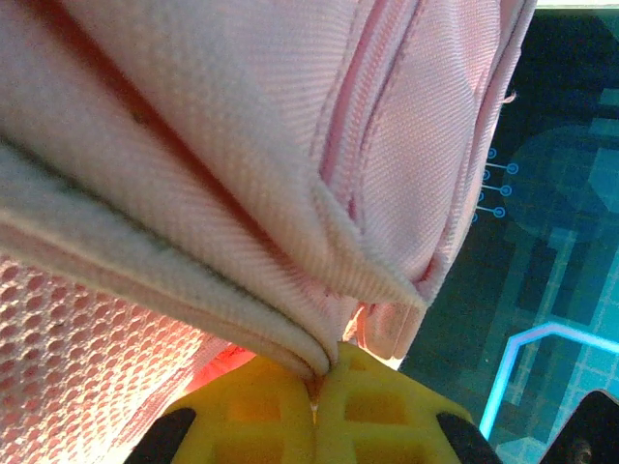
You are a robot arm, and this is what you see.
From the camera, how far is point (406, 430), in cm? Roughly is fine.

6 cm

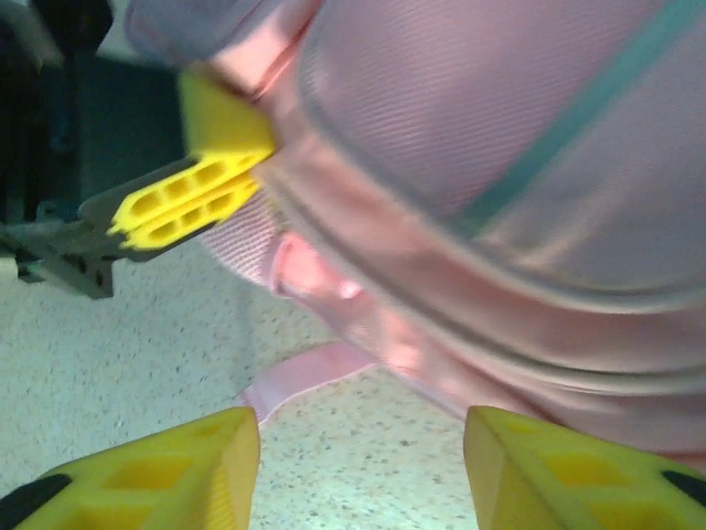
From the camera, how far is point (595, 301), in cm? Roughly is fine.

13 cm

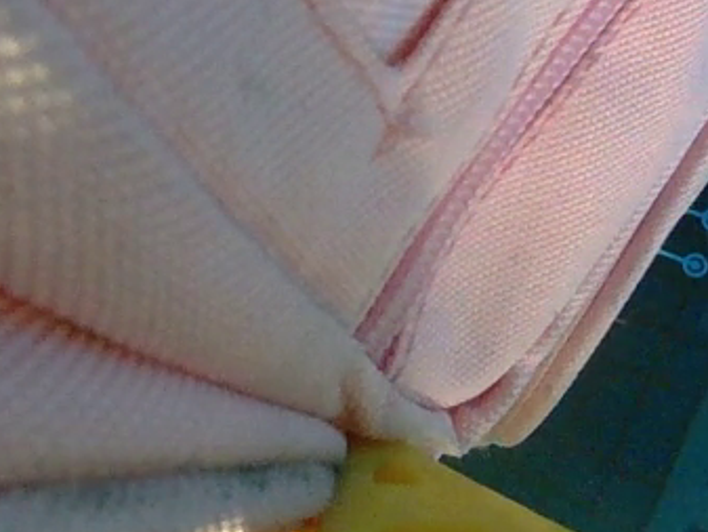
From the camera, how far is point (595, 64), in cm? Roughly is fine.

12 cm

